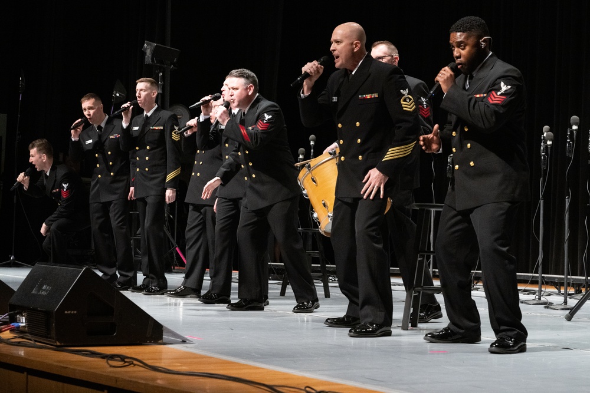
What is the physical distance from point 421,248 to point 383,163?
0.92m

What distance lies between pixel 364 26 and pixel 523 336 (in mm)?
13120

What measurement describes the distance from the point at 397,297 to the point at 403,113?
5.13 metres

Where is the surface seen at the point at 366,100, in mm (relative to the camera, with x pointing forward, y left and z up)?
(7594, -348, 470)

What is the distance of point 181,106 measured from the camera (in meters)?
17.8

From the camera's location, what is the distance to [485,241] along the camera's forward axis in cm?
646

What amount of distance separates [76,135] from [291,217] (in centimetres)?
406

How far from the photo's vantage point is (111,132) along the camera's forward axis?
41.2 feet

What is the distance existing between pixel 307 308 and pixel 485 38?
10.6ft

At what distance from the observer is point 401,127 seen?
7.38m

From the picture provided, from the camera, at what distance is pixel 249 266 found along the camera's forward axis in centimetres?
983

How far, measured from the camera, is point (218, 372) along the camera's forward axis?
4.83 m

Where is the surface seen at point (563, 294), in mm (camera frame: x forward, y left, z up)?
(13359, -2313, -848)

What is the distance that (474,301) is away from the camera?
7187 millimetres

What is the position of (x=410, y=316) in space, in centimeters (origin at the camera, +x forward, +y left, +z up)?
(839, -63, -65)

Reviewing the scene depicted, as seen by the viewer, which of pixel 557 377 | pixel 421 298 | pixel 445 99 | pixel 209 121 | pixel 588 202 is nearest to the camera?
pixel 557 377

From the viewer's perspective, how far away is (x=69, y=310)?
5.55 meters

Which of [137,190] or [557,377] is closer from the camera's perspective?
[557,377]

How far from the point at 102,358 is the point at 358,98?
9.43 feet

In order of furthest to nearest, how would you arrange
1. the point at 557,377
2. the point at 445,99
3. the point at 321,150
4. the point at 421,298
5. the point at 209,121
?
the point at 321,150 > the point at 209,121 > the point at 421,298 > the point at 445,99 > the point at 557,377

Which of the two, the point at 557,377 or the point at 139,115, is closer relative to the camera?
the point at 557,377

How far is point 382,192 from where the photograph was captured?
733cm

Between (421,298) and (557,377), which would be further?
(421,298)
